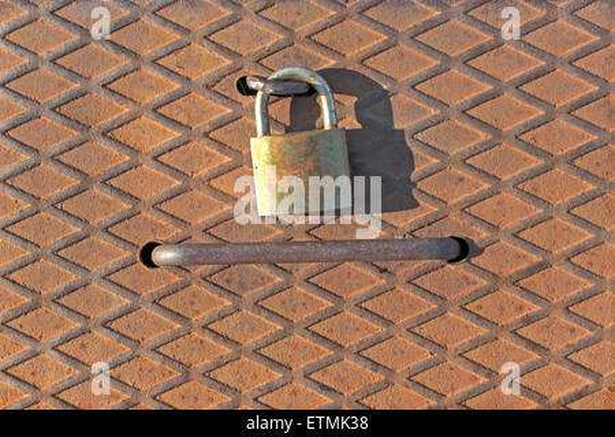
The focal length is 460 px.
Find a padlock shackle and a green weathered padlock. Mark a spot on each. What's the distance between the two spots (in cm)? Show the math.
Padlock shackle: at (304, 78), depth ≈ 22.5 cm
Green weathered padlock: at (299, 156), depth ≈ 22.5 cm
Difference across the image ≈ 3.9 cm
Depth difference = 22.5 - 22.5 = 0.0 cm
Straight-line distance = sqrt(difference across the image^2 + depth difference^2) = sqrt(3.9^2 + 0.0^2) = 3.9 cm
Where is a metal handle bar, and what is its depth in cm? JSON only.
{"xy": [309, 253], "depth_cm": 24.1}
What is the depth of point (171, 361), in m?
0.26
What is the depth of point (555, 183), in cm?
24.7
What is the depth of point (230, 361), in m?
0.26
